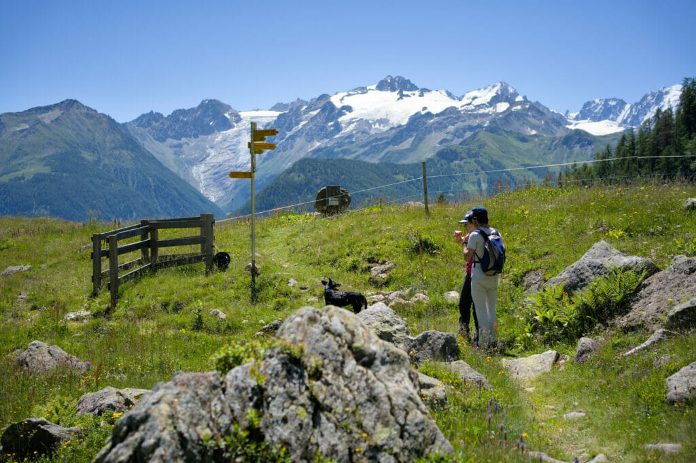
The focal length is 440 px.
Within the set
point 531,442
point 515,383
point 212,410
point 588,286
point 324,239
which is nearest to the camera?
point 212,410

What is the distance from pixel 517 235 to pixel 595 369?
808cm

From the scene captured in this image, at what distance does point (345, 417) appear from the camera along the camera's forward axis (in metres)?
3.84

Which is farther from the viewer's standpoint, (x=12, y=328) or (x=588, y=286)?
(x=12, y=328)

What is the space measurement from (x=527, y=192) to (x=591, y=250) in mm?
10575

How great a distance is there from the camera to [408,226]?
17.1 metres

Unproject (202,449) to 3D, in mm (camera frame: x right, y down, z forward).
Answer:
(-1111, 1657, 3383)

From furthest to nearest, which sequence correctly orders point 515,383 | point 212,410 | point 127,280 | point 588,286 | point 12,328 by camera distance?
point 127,280 > point 12,328 > point 588,286 > point 515,383 > point 212,410

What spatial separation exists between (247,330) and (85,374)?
3.62 metres

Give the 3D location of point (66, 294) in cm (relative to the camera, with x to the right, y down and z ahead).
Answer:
(-923, 205, 1458)

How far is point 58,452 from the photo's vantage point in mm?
5359

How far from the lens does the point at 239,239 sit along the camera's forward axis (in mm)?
20484

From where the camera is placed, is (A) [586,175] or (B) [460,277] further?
(A) [586,175]

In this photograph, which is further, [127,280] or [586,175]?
[586,175]

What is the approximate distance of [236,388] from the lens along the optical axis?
3.78 meters

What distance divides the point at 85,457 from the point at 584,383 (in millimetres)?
6890

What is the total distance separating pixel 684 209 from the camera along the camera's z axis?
13.2m

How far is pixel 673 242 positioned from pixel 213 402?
12179mm

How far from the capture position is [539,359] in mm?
7953

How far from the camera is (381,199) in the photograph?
75.6ft

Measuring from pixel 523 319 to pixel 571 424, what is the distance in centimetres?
399

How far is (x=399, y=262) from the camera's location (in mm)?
14852

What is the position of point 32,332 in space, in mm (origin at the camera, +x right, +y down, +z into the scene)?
(-8054, 2566, 11328)
